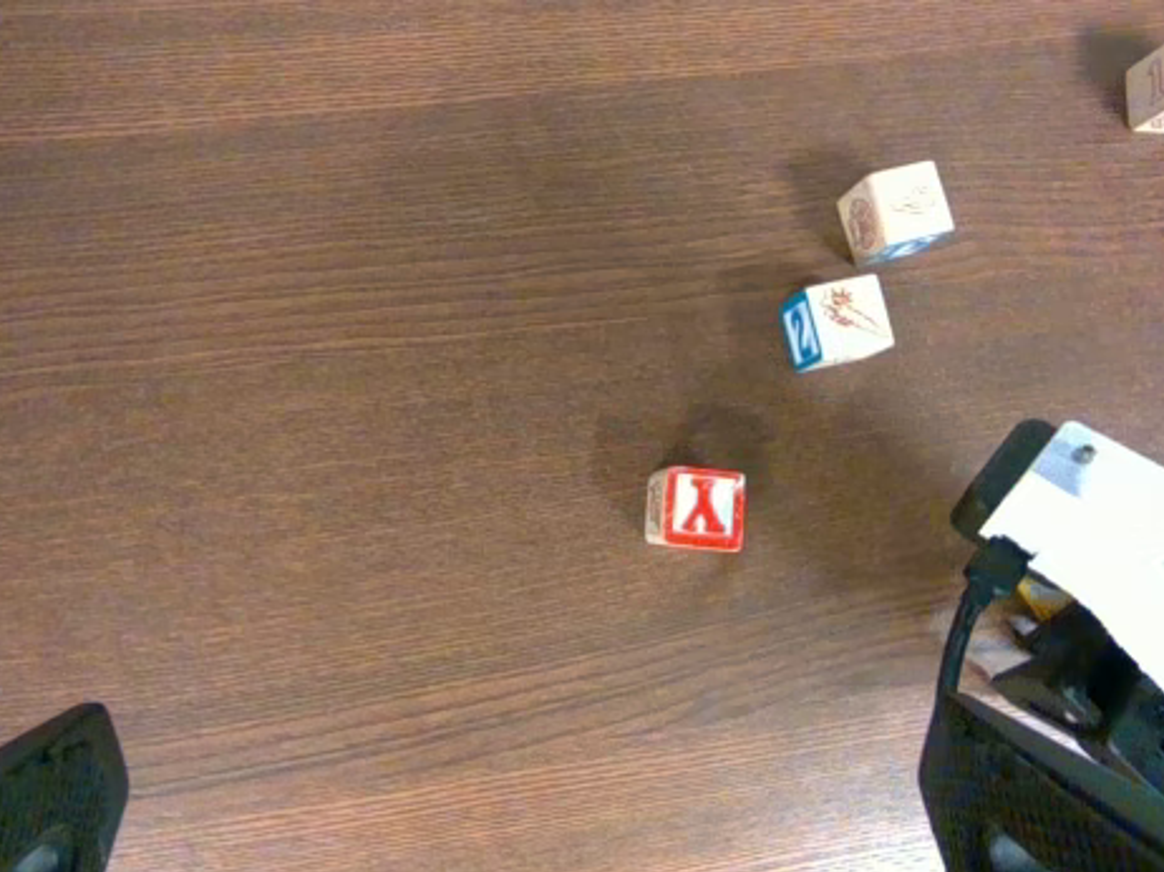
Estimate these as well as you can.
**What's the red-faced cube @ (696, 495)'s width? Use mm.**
35 millimeters

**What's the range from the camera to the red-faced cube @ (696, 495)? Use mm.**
312 millimeters

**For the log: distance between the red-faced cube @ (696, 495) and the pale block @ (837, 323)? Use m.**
0.090 meters

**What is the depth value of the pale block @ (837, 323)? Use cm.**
32.3 centimeters

